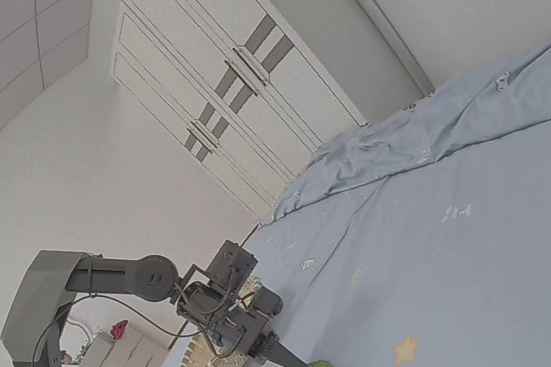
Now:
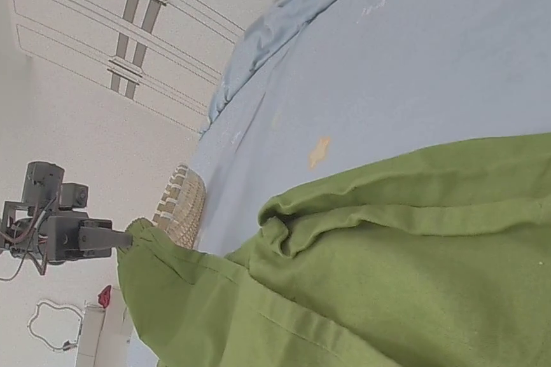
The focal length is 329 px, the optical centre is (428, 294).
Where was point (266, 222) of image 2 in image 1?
out of view
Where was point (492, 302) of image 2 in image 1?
out of view
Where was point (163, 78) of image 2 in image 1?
[237, 156]
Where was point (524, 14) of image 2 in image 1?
out of view
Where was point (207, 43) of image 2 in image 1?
[286, 141]
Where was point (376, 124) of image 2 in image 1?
[461, 354]
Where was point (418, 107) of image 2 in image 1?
[498, 358]
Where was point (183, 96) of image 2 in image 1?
[250, 178]
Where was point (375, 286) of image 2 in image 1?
out of view
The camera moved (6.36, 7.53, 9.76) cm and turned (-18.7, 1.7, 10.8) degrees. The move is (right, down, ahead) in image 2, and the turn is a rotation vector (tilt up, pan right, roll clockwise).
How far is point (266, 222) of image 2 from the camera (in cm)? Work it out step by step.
In image 1: out of view, so can't triangulate
Estimated depth ≈ 20.4 cm
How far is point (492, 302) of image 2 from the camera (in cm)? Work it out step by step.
In image 1: out of view, so can't triangulate
Estimated depth ≈ 12.3 cm
